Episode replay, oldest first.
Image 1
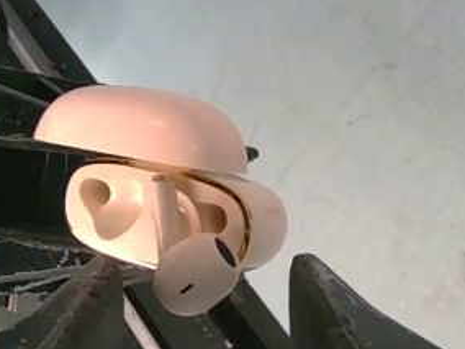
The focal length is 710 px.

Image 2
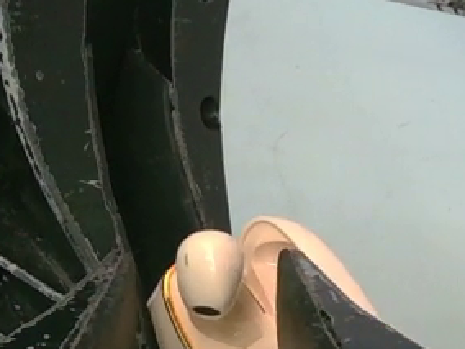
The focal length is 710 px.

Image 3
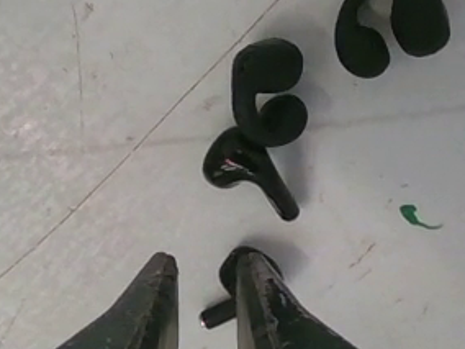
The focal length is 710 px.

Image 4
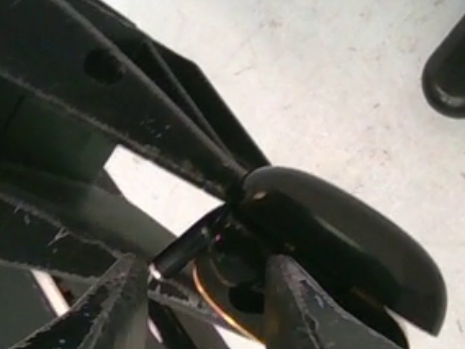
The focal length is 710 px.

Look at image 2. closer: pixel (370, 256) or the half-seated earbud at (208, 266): The half-seated earbud at (208, 266).
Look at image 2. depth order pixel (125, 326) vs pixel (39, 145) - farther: Pixel (39, 145).
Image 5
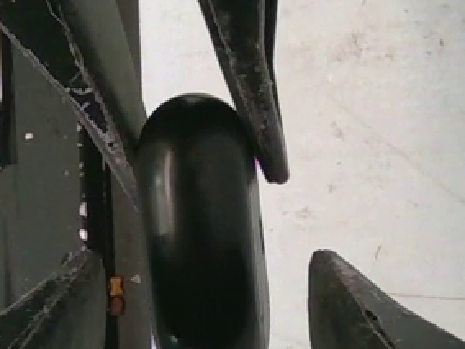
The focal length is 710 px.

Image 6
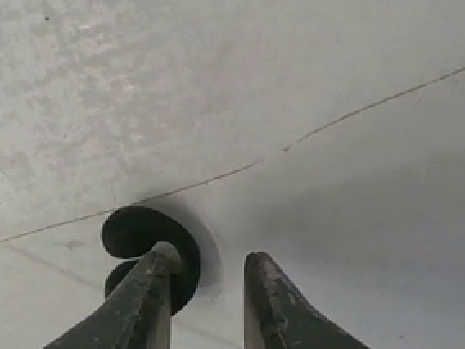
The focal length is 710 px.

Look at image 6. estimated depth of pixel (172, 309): 168 millimetres.
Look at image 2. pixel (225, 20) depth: 185 millimetres.
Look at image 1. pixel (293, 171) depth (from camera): 408 millimetres.
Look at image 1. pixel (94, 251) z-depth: 180 millimetres.
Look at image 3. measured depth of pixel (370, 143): 187 millimetres.
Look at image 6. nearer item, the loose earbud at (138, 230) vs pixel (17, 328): The loose earbud at (138, 230).
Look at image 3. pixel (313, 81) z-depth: 181 millimetres.
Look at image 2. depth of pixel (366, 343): 93 millimetres.
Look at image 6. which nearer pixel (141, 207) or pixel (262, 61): Pixel (262, 61).
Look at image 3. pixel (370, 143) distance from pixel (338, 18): 35 millimetres.
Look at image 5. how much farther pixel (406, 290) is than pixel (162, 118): 172 millimetres.
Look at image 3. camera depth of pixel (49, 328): 220 millimetres.
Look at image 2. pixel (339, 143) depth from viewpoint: 658 millimetres.
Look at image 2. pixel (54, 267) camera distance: 169 millimetres.
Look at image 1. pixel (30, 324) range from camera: 99 millimetres.
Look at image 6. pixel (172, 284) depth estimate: 164 millimetres.
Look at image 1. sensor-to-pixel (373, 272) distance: 377 millimetres.
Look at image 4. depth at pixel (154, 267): 170 millimetres.
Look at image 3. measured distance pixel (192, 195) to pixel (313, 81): 46 millimetres.
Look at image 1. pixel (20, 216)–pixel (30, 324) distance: 120 millimetres.
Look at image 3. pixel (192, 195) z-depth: 197 millimetres.
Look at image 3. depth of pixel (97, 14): 179 millimetres.
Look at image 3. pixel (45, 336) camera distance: 222 millimetres.
